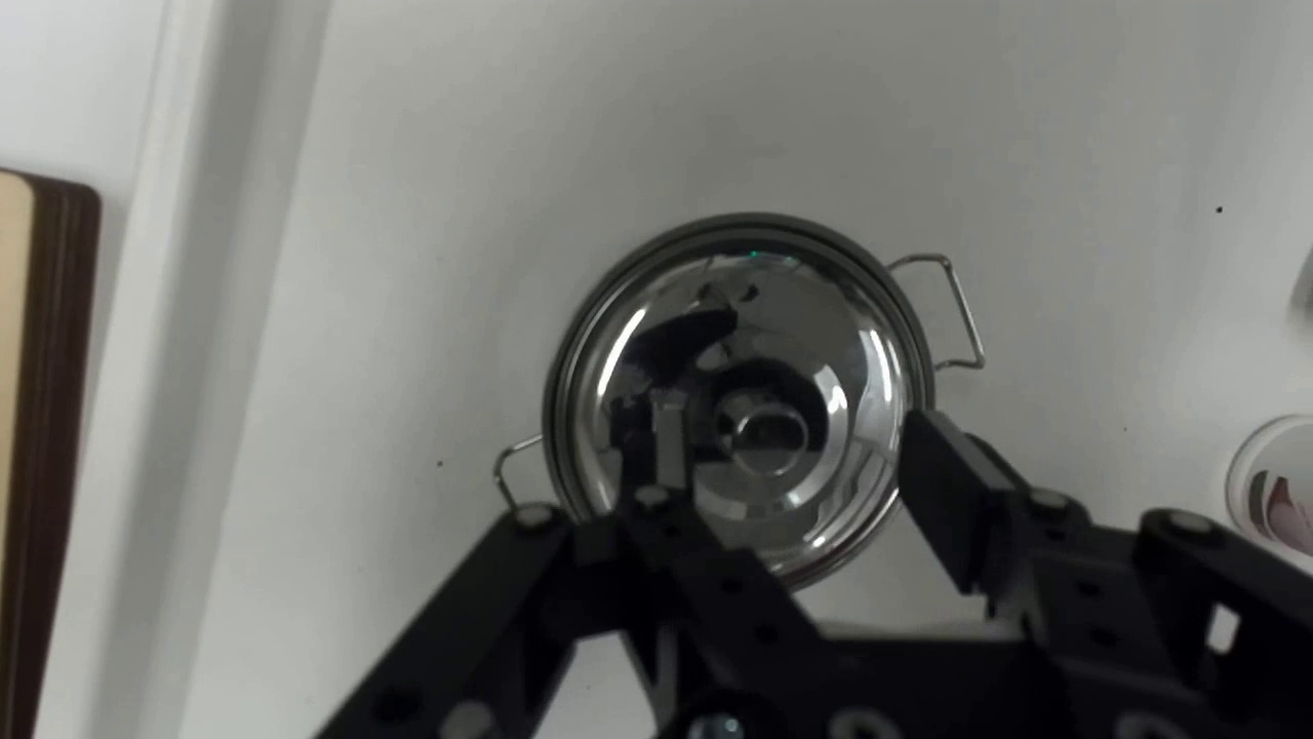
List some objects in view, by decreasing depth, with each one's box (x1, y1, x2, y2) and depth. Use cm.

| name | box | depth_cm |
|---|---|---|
| silver metal pot | [494, 213, 985, 587] | 19.1 |
| brown wooden board | [0, 169, 101, 739] | 18.3 |

